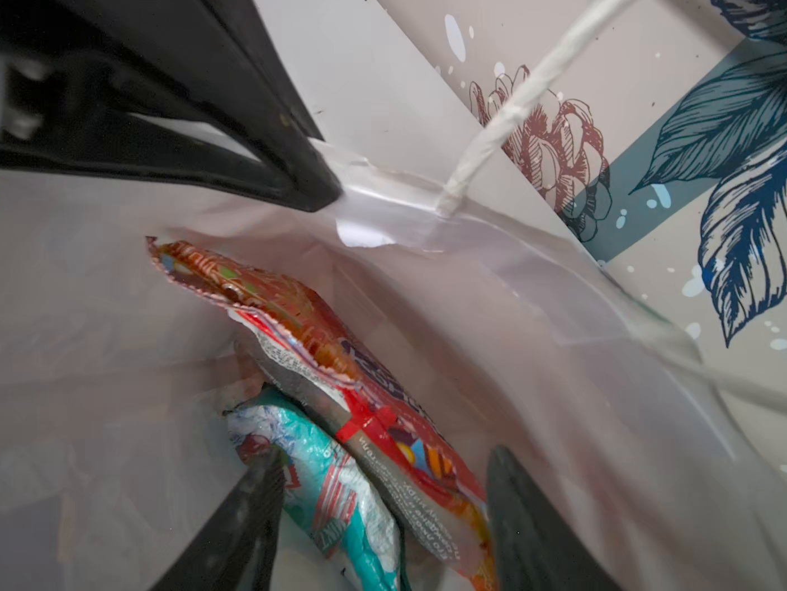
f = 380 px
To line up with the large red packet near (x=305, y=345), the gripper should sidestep left.
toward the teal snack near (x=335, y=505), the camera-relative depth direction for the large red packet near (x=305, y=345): farther
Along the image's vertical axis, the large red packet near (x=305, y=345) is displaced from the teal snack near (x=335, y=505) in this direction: up.
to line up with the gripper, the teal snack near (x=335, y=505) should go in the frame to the right.
